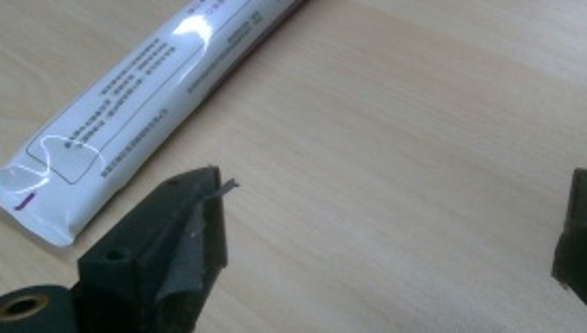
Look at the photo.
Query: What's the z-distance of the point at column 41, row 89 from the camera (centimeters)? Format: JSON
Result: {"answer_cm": 22.1}
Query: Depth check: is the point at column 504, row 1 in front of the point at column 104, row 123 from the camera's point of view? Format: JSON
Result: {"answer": false}
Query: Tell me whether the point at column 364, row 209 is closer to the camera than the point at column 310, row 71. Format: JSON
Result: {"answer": true}
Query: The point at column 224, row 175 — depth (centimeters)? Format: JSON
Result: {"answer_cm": 17.5}
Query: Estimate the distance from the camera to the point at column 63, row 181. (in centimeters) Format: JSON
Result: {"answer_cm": 17.0}
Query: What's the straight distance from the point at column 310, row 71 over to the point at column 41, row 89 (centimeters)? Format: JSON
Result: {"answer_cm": 12.1}
